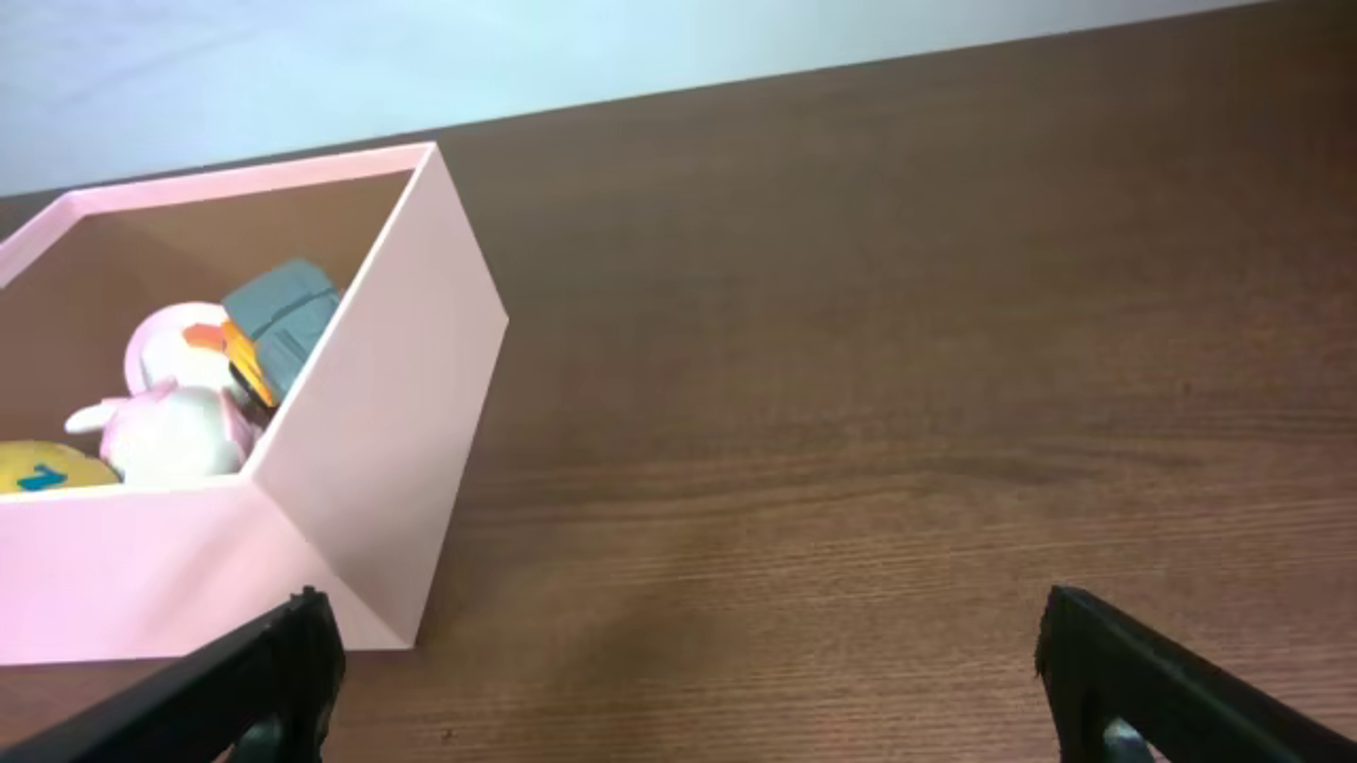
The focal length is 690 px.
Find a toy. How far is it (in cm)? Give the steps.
Position in the image: (280, 308)
Edges: (239, 374), (305, 260)
Span in the image = √((305 − 239)² + (374 − 260)²) = 132 px
Physical span ≈ 5.6 cm
Depth = focal length × physical span / span in the image = 690 × 5.6 / 132 = 29.3 cm
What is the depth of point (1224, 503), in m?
0.242
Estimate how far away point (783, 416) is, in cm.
30.0
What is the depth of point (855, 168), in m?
0.442
